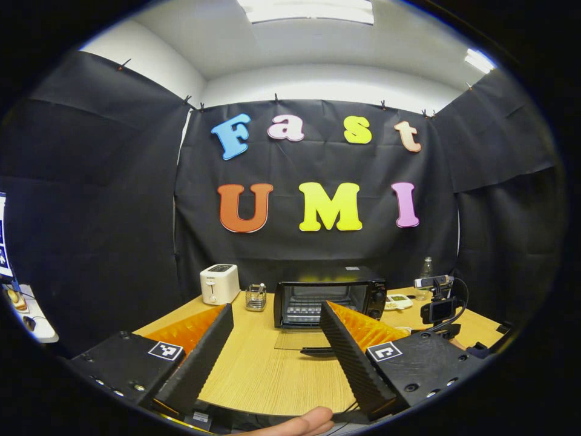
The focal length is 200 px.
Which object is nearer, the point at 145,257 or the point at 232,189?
the point at 145,257

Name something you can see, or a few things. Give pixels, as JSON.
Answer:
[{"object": "clear plastic bottle", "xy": [427, 267]}]

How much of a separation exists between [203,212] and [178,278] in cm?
45.4

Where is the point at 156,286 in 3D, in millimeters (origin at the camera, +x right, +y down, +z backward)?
(-672, 389, -747)

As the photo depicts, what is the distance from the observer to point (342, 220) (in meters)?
0.967

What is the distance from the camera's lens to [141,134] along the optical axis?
669 millimetres

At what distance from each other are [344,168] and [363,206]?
0.870ft

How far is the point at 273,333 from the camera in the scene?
462 millimetres

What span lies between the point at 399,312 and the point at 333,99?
59.26 inches

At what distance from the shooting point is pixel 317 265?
3.049ft

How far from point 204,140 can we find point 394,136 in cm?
122.0

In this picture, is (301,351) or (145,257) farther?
(145,257)

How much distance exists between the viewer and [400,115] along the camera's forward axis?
1052 millimetres

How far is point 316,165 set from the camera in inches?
40.13

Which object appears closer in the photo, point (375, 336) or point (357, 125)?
point (375, 336)

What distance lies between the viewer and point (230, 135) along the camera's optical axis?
3.462ft

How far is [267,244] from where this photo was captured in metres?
0.960

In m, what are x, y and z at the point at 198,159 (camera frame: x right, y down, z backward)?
(-0.539, -0.399, -1.010)
